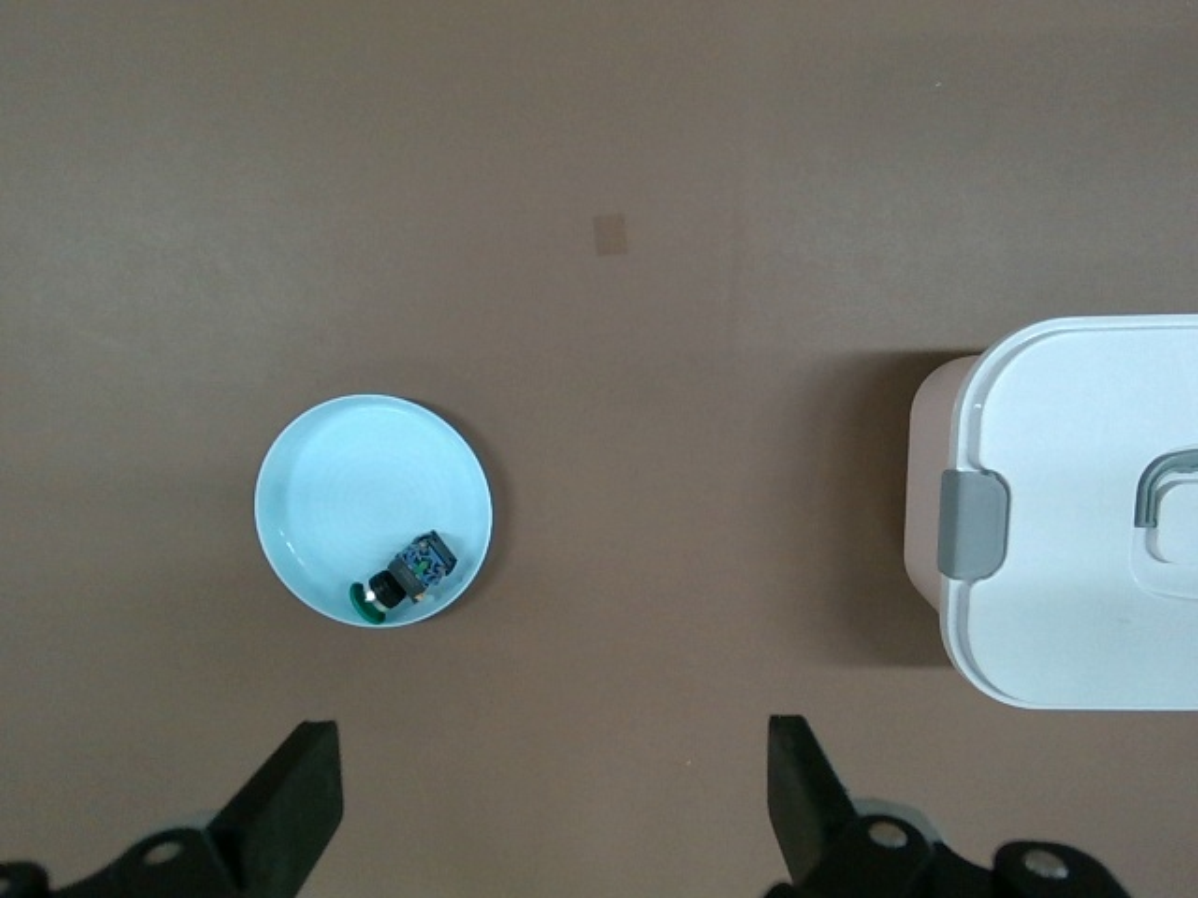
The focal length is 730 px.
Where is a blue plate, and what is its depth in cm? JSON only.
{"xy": [367, 472], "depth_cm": 57.5}
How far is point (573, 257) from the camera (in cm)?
55.4
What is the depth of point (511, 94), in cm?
53.9
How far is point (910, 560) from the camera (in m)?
0.543
